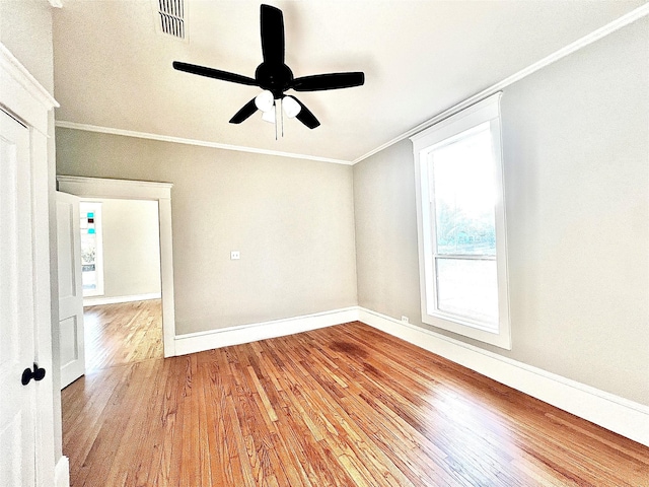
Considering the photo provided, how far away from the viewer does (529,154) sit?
2.24 metres

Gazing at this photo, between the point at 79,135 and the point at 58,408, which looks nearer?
the point at 58,408

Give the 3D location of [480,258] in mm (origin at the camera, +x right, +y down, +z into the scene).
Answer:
(1633, 154, 2750)

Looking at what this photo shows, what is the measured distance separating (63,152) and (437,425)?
4.50 meters

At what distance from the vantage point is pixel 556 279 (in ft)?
6.89

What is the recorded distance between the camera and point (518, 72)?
2246mm

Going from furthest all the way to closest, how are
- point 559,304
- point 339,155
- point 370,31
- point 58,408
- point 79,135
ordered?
point 339,155 → point 79,135 → point 559,304 → point 370,31 → point 58,408

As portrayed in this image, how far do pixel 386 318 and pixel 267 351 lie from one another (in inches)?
70.4

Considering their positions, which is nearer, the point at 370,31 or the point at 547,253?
the point at 370,31

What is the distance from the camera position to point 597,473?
1.51 m

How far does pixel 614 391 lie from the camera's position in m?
1.82

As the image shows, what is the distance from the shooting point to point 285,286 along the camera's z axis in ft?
13.3

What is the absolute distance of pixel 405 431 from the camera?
1.89 meters

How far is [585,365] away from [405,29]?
8.96ft

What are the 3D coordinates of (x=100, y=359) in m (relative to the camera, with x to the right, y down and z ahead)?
(-2.83, 1.47, 3.32)

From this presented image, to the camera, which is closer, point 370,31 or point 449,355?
point 370,31

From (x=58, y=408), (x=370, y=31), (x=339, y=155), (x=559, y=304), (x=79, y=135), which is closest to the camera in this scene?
(x=58, y=408)

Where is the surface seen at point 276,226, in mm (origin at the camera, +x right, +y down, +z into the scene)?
(-737, -256, 4012)

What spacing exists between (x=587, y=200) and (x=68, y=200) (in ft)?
15.6

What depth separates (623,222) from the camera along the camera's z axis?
5.81 feet

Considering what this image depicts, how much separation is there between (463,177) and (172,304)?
378cm

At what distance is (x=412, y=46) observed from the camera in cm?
191

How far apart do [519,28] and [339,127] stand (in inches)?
72.9
